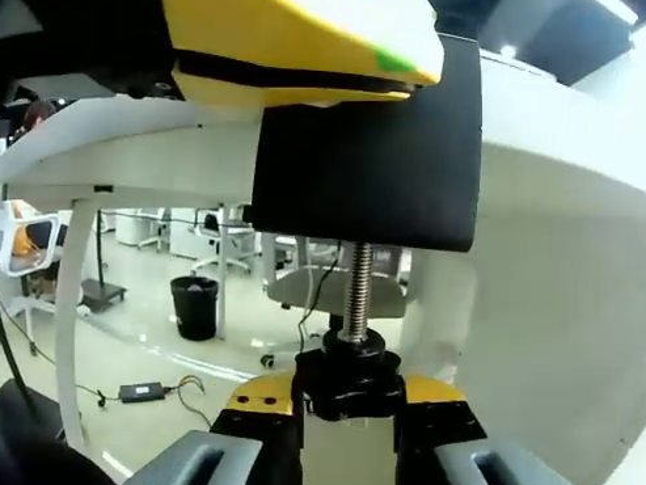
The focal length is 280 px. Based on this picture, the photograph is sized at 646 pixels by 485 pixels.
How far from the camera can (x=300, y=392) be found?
0.09m

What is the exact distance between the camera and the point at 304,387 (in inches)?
3.47

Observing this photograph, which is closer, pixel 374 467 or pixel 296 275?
pixel 374 467

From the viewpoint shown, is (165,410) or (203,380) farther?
(203,380)

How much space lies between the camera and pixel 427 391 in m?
0.08

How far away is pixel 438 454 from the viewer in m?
0.05

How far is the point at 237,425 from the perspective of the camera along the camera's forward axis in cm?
6.6

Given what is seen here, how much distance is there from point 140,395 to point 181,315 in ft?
1.87

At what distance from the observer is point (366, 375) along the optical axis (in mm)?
82

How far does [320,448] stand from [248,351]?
67.6 centimetres

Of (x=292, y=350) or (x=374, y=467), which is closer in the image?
(x=374, y=467)

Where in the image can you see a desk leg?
(74, 304)

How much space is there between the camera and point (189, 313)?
1.26 m

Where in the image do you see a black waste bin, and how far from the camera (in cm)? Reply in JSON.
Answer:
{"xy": [195, 307], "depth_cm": 127.3}

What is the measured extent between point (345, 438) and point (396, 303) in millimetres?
503

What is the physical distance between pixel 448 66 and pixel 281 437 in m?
0.11

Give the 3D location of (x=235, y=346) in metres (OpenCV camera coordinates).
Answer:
(-0.454, 0.524, 1.286)

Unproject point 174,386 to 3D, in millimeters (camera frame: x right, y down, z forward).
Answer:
(-606, 565, 881)

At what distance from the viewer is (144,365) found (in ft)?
3.11

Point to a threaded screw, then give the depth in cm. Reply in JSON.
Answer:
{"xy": [355, 278], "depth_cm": 8.3}
